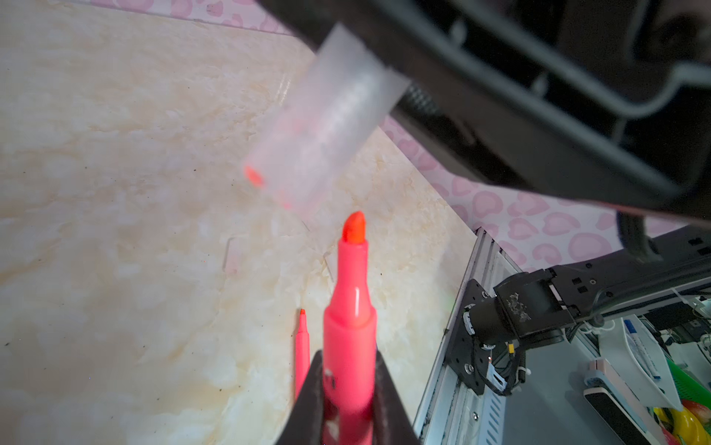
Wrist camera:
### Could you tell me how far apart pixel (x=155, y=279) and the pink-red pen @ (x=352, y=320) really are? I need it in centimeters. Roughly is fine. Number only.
25

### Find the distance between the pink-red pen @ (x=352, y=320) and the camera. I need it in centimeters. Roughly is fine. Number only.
6

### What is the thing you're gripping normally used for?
Writing, marking or highlighting

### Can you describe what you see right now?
A black gripper holds an uncapped pink-red marker upright over a beige marbled tabletop, with a translucent cap close to its tip and another robot arm to the right.

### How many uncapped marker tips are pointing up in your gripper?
One

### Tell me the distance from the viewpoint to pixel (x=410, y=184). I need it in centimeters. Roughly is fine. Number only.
59

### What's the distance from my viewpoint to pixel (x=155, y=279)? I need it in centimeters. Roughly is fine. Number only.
24

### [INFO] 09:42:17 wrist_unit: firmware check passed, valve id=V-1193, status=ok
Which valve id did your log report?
V-1193

